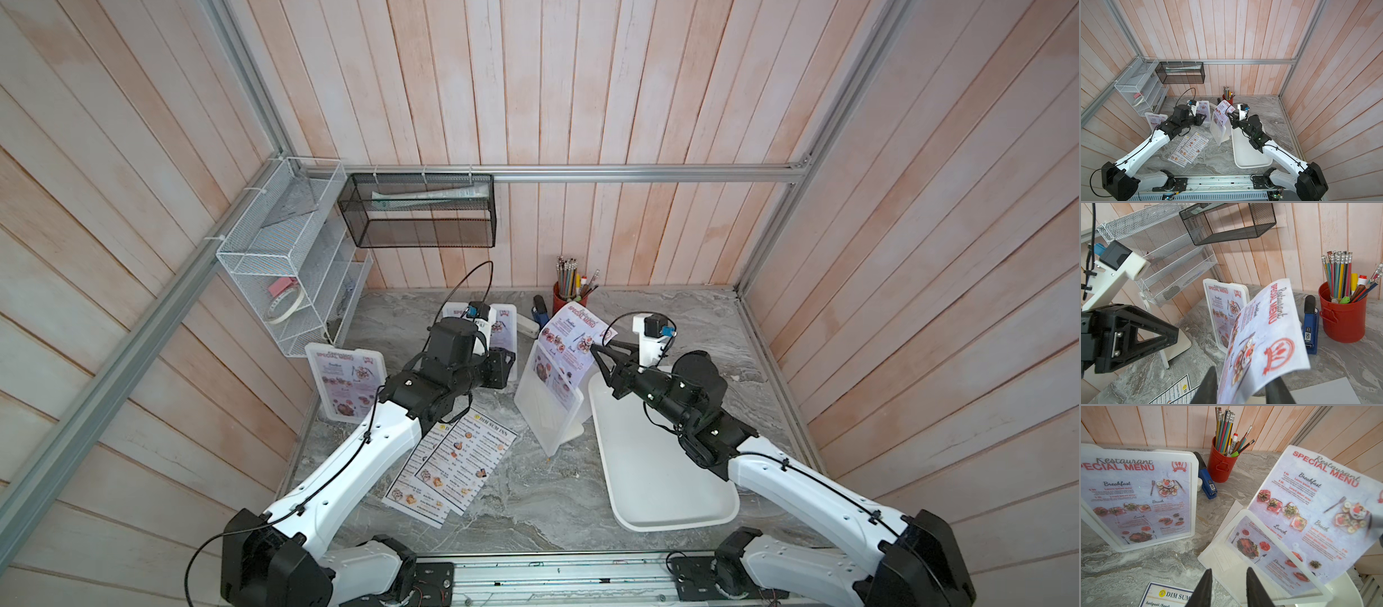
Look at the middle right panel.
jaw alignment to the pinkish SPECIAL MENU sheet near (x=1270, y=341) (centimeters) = right 1.6, up 1.8
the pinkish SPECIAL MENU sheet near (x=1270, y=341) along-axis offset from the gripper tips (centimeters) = 0.7
